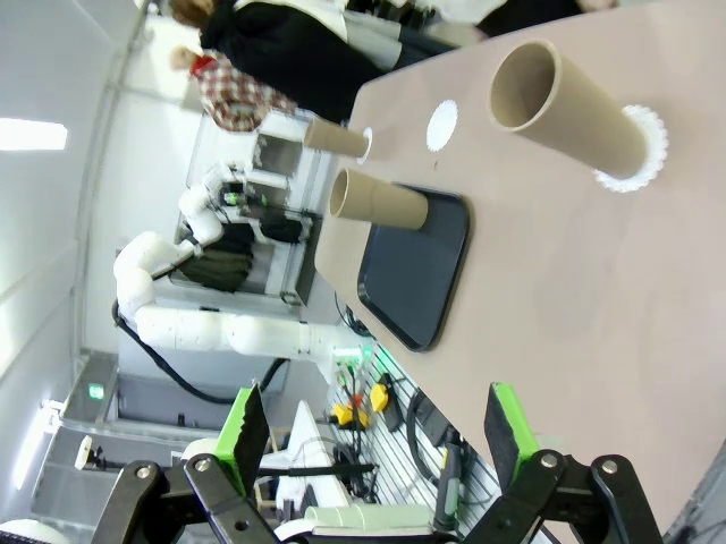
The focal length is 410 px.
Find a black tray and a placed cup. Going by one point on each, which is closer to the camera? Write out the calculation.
Black tray: pixel (410, 266), depth ≈ 73.5 cm
Placed cup: pixel (361, 197), depth ≈ 64.1 cm
Comparison: 64.1 < 73.5
Answer: placed cup
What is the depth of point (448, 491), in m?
0.675
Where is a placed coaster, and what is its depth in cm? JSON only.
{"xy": [442, 124], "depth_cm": 69.9}
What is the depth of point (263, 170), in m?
4.232
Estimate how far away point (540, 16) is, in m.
0.634
